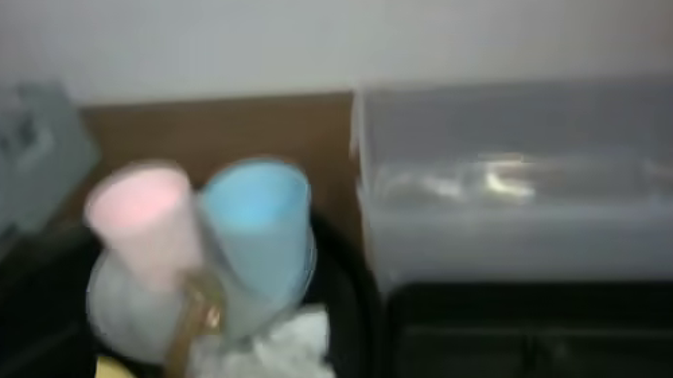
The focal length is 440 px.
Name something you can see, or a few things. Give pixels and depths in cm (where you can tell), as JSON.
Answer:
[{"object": "pink cup", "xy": [142, 222]}, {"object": "light-blue cup", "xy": [259, 238], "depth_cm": 29.1}, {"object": "clear tub", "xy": [548, 197]}, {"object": "crumpled white napkin", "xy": [272, 371], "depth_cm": 26.1}, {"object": "black tray", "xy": [548, 350]}]

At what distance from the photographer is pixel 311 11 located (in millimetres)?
572

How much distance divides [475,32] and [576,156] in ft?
0.729

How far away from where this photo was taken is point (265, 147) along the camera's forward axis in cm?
53.6

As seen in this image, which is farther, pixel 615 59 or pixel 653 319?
pixel 615 59

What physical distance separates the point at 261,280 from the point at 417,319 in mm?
117

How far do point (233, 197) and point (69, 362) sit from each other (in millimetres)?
262

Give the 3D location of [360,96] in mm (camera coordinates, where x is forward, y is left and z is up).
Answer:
(391, -20, 82)

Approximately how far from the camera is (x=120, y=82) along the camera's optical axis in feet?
2.148

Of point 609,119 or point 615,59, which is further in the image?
point 615,59

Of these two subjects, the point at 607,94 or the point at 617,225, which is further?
the point at 607,94

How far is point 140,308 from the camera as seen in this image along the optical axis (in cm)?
34.7

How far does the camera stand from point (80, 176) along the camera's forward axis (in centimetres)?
50.8

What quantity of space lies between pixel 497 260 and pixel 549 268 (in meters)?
0.036

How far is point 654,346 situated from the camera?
298 millimetres

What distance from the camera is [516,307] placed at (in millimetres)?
304

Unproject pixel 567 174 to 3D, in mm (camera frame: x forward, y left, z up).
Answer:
(439, -221, 14)

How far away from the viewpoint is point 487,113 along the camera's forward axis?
0.419 metres
